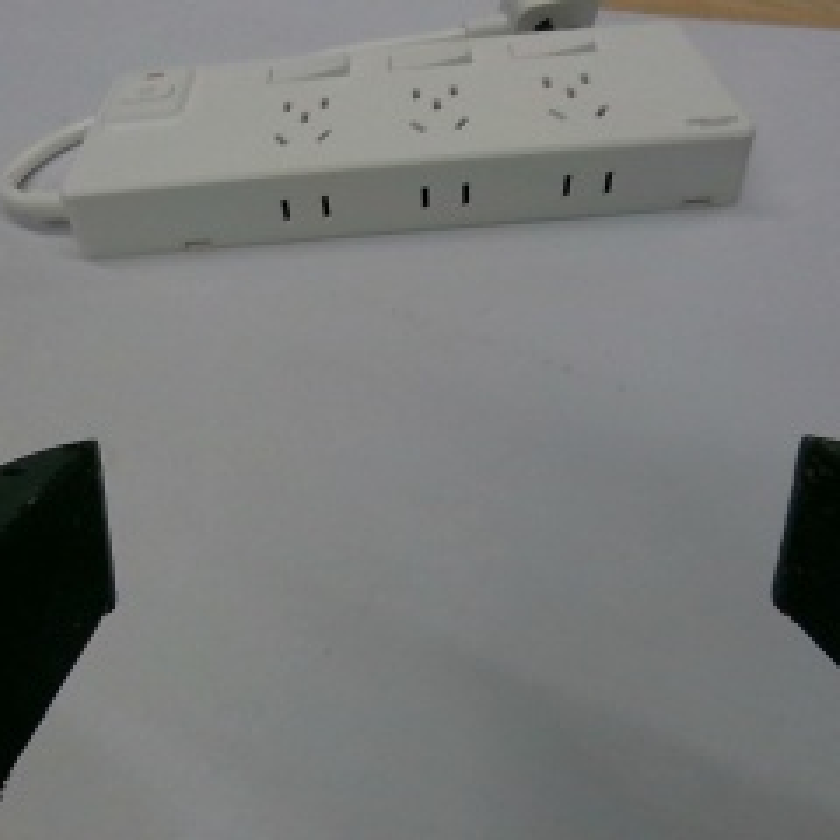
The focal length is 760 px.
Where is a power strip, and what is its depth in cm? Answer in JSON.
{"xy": [544, 124], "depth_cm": 23.4}
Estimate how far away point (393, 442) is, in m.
0.185
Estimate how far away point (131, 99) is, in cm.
26.9
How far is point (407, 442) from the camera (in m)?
0.185
